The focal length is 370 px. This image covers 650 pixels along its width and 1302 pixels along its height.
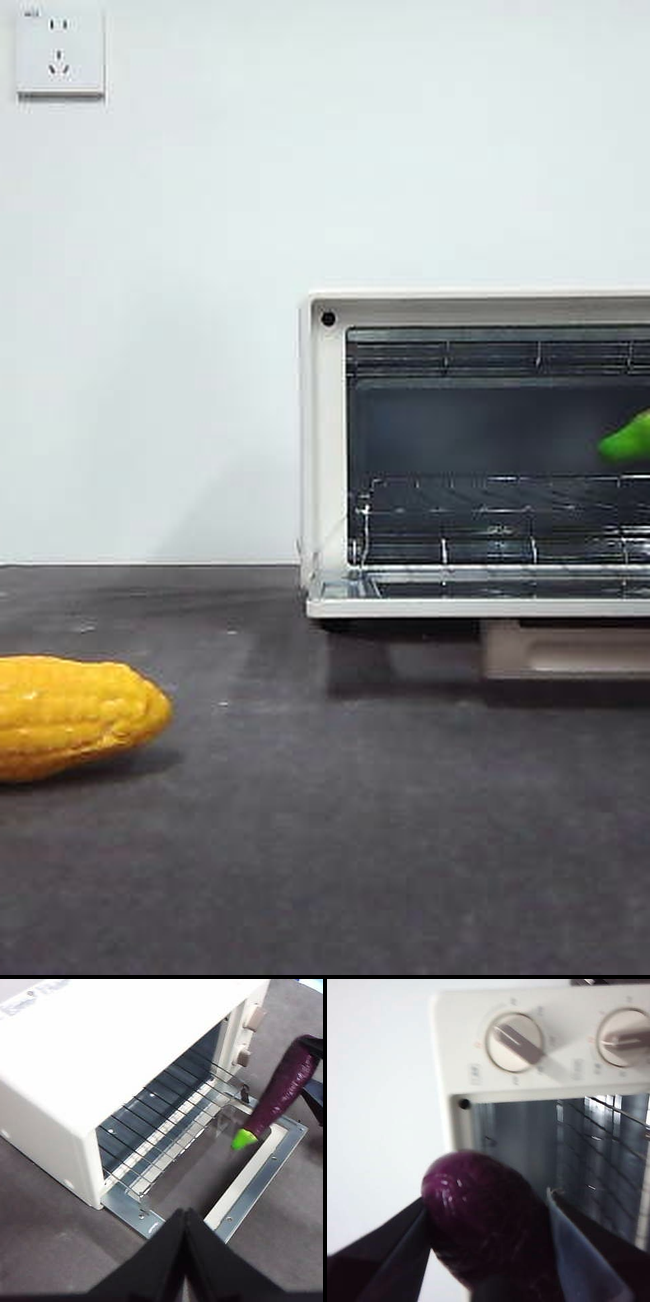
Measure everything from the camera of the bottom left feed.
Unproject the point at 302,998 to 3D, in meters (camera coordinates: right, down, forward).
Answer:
(0.316, -0.319, 0.828)

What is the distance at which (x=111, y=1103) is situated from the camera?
369 mm

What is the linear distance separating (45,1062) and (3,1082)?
4.7 cm

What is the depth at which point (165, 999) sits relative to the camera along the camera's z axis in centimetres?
46.4

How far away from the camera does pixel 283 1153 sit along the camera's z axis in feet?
1.757

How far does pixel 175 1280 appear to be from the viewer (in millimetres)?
101

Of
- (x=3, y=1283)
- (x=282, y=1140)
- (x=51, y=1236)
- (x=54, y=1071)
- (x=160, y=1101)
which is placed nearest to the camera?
(x=54, y=1071)

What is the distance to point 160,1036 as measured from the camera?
0.425 metres

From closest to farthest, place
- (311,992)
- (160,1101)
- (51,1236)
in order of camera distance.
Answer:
(51,1236)
(160,1101)
(311,992)

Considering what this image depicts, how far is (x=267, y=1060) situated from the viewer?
712 mm

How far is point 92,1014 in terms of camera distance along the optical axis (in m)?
0.442

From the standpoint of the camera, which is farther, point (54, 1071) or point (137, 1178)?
point (137, 1178)

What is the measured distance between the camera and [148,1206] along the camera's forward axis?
48.5cm

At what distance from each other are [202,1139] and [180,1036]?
0.214 meters

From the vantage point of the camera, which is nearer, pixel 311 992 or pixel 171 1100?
pixel 171 1100

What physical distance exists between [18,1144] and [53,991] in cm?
20.6

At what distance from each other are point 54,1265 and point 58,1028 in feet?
0.944

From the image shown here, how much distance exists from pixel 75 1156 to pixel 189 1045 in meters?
0.176

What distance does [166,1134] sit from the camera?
547 mm

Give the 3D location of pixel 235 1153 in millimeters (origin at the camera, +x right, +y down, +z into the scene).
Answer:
(117, 20, 589)

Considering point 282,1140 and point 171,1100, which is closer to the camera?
point 282,1140

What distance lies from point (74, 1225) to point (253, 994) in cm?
39.4

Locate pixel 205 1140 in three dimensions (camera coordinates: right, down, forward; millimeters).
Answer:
(71, 1, 600)
